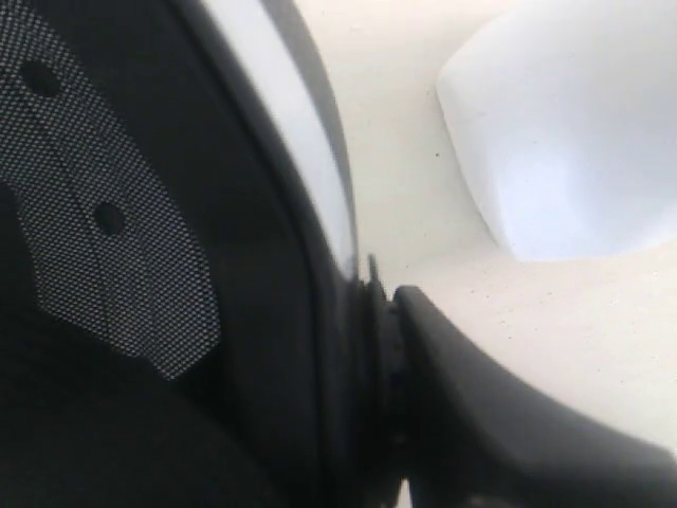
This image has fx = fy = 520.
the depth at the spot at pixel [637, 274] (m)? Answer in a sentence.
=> Along the camera's viewing axis, the spot at pixel [637, 274] is 0.331 m out.
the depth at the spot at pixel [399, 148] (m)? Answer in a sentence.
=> From where the picture was taken, the spot at pixel [399, 148] is about 0.324 m away.
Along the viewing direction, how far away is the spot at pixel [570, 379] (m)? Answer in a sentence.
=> From the look of it, the spot at pixel [570, 379] is 0.334 m from the camera.
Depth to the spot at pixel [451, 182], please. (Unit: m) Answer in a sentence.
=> The camera is separated from the spot at pixel [451, 182] by 0.326 m.
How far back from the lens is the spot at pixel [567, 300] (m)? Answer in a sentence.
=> Relative to the camera, the spot at pixel [567, 300] sits at a depth of 0.332 m.
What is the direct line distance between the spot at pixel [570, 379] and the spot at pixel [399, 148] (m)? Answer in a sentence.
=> Measured in 3D, the distance from the spot at pixel [570, 379] to the spot at pixel [399, 148] is 0.183 m.
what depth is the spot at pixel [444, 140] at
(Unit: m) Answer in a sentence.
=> The depth of the spot at pixel [444, 140] is 0.325 m.
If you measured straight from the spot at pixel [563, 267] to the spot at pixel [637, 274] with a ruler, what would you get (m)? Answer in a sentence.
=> The distance from the spot at pixel [563, 267] to the spot at pixel [637, 274] is 0.046 m.
